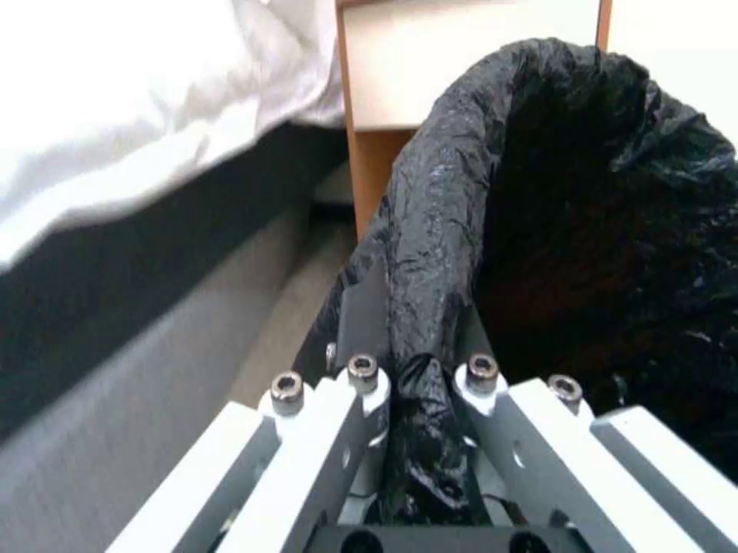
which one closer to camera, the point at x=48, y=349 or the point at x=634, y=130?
the point at x=634, y=130

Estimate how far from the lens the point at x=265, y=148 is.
56.7 centimetres

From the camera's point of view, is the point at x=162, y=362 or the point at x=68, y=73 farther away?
the point at x=162, y=362

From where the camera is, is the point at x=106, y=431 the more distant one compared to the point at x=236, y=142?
nope

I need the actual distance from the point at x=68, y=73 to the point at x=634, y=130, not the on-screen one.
37.7 centimetres

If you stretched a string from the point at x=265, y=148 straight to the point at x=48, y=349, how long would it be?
33.3 centimetres

